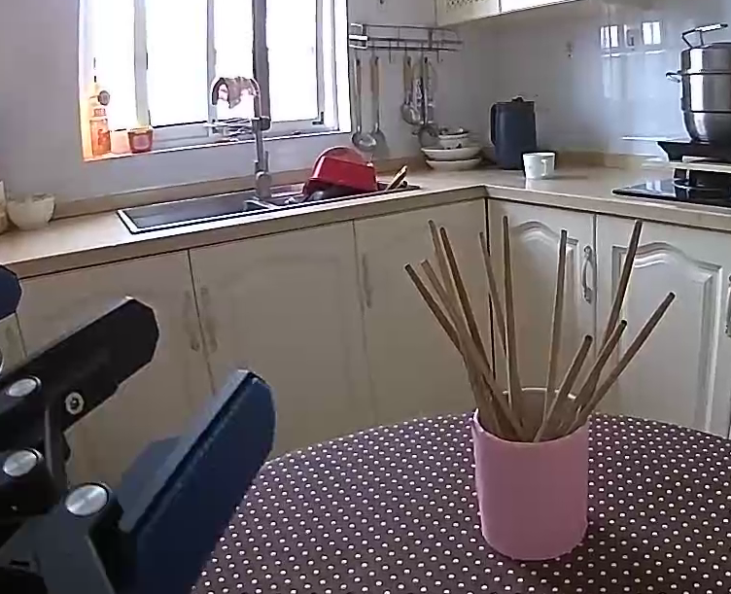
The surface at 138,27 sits 6 feet from the camera.
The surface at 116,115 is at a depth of 6 feet.
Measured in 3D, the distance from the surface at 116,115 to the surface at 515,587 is 6 feet.
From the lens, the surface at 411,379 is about 6 feet away.
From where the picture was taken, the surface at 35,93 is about 5 feet away.
